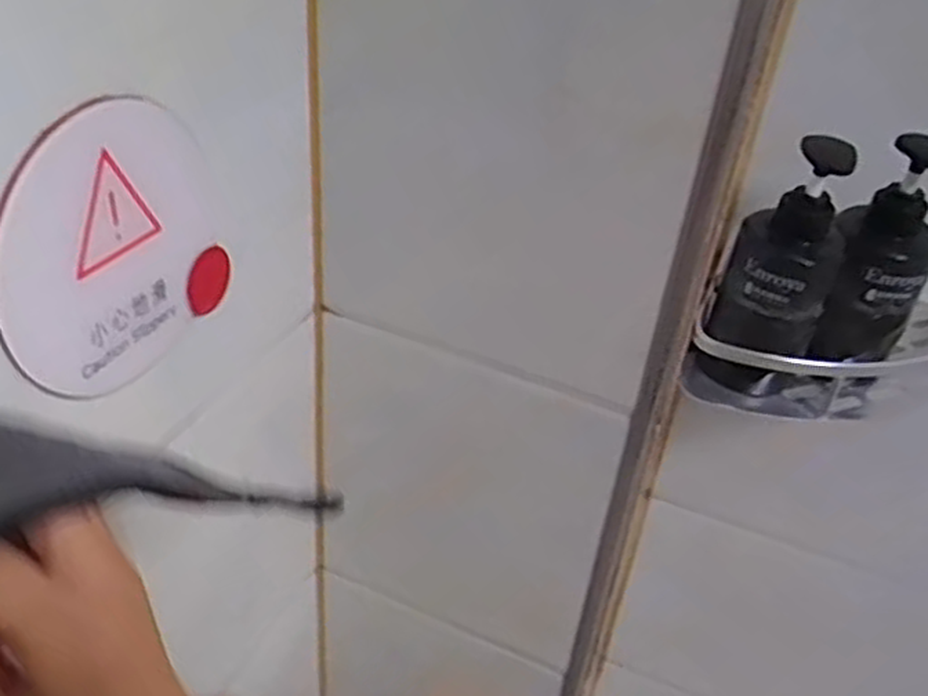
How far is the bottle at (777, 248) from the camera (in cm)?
57.1
